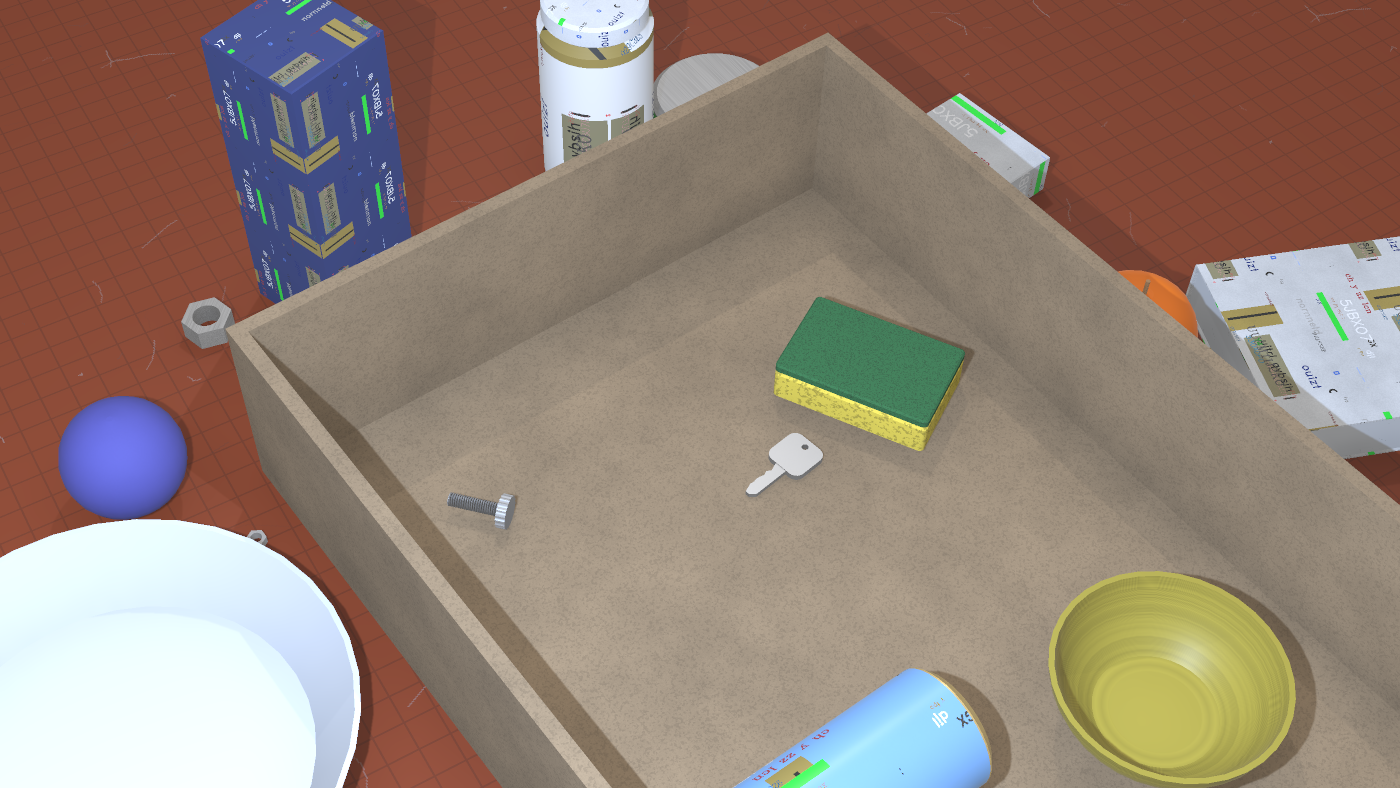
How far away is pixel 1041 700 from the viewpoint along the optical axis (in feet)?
3.14

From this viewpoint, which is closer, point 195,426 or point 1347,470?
point 1347,470

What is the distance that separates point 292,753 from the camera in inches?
36.48

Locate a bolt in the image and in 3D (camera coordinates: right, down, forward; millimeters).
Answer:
[487, 507], at (-115, 62, 1012)

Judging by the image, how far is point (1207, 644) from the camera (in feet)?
3.16

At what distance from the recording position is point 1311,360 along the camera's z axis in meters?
1.07

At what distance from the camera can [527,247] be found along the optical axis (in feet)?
3.44

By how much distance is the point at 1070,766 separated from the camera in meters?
0.93

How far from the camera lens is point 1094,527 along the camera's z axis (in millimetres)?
1027

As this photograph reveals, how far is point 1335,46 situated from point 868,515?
0.54 m

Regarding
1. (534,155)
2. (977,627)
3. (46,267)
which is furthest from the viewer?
(534,155)

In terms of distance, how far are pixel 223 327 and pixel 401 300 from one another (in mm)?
144

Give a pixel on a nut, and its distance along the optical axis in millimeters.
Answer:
[203, 315], 1107 millimeters

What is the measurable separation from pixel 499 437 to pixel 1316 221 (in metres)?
0.54

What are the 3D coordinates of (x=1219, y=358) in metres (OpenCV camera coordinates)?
(0.266, -0.018, 0.953)

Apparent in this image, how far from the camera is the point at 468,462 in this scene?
3.431ft

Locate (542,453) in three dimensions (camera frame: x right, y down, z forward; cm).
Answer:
(-8.9, 3.4, 105.1)

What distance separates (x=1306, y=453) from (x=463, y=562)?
0.44 metres

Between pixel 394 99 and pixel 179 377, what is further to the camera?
pixel 394 99
